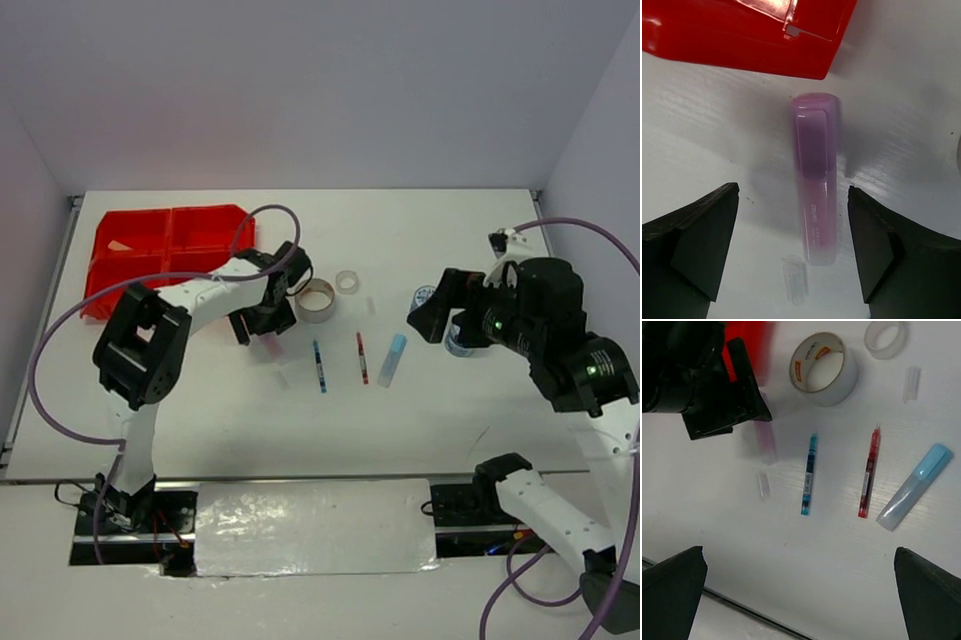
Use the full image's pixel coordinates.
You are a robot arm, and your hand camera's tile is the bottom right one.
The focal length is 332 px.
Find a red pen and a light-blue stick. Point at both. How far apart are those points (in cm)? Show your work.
Red pen: at (868, 471), depth ~ 42.4 cm
Light-blue stick: at (914, 486), depth ~ 39.9 cm
Offset across the image ~ 5.5 cm
Depth offset = 42.4 - 39.9 = 2.5 cm
Total distance = sqrt(offset across the image**2 + depth offset**2) = sqrt(5.5**2 + 2.5**2) = 6.0 cm
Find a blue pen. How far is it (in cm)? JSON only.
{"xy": [809, 473], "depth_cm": 46.6}
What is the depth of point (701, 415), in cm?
40.1
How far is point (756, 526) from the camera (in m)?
0.51
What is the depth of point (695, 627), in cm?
53.9
